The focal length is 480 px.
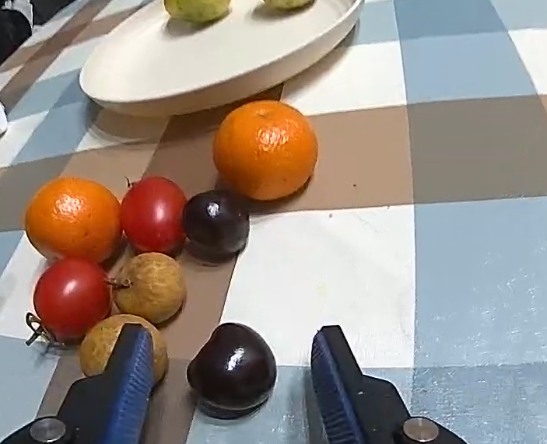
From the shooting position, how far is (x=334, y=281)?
161 mm

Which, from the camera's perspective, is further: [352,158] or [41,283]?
[352,158]

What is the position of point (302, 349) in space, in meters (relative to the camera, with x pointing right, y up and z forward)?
(0.009, -0.040, 0.147)

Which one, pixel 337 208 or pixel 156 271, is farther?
pixel 337 208

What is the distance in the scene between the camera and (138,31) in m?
0.34

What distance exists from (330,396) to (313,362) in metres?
0.02

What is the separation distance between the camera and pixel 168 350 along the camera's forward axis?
6.28 inches

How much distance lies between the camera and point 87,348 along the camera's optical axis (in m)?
0.14

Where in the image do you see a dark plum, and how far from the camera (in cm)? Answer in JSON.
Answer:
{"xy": [232, 368], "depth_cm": 12.9}

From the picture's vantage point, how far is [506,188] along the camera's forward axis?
164mm

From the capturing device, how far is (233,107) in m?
0.25

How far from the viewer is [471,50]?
23.0 cm

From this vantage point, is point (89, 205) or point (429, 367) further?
point (89, 205)

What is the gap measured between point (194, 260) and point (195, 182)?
0.05 meters

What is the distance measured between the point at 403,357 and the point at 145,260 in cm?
9.1

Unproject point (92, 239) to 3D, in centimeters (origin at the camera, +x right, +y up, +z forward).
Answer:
(-7.1, -0.7, 17.7)

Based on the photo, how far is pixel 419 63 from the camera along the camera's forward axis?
23.5cm

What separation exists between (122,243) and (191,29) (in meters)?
0.21
